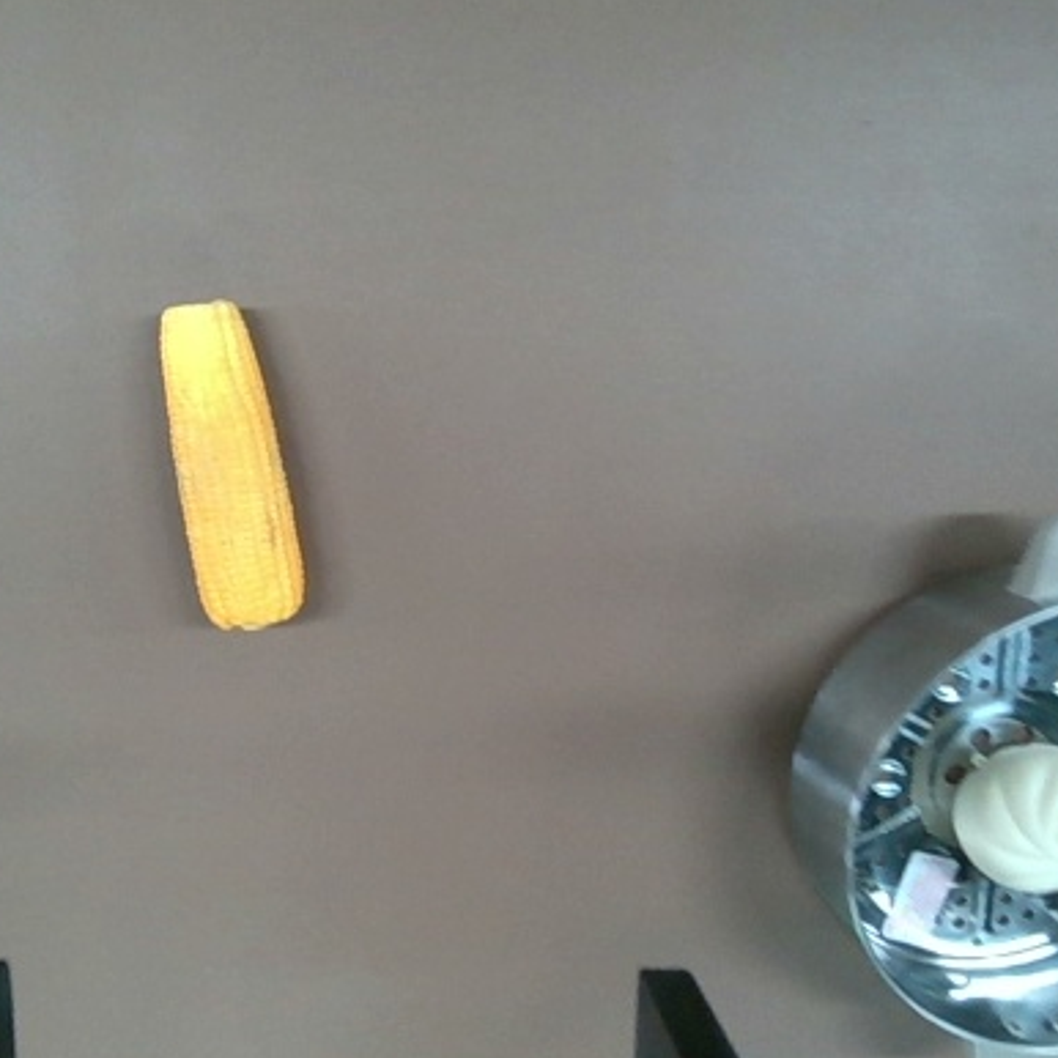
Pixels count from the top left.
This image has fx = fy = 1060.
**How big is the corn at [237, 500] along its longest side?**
14.9 centimetres

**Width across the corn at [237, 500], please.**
4.6 centimetres

